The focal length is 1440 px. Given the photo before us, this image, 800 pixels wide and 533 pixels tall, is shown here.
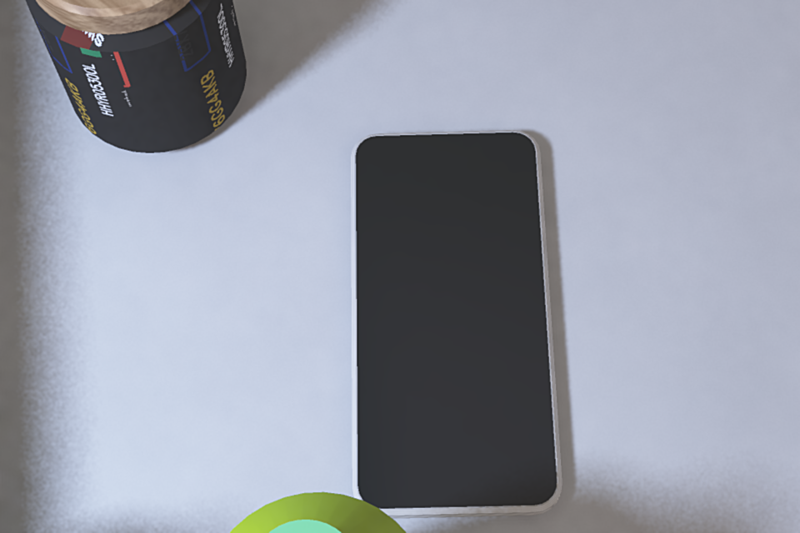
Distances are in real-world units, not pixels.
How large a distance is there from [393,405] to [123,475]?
104 millimetres

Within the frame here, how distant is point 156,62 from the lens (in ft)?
1.733

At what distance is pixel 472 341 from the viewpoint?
54.7cm

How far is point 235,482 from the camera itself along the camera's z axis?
1.754 feet

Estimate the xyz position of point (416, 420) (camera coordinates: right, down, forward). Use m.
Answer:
(0.006, 0.058, 0.534)

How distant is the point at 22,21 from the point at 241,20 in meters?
0.095

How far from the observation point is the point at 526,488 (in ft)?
1.716

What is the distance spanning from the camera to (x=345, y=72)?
1.991 feet

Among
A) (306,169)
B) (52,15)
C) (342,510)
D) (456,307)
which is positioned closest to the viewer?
(342,510)

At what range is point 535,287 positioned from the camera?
55.6 centimetres

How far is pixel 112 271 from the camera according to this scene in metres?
0.571

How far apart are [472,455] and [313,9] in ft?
0.698

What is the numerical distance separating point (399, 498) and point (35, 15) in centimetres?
22.1

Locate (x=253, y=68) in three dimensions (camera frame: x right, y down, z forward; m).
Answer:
(-0.062, -0.084, 0.609)

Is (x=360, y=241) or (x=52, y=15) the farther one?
(x=360, y=241)

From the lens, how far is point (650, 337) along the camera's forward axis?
55.5cm

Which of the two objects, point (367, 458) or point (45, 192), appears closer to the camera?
point (367, 458)
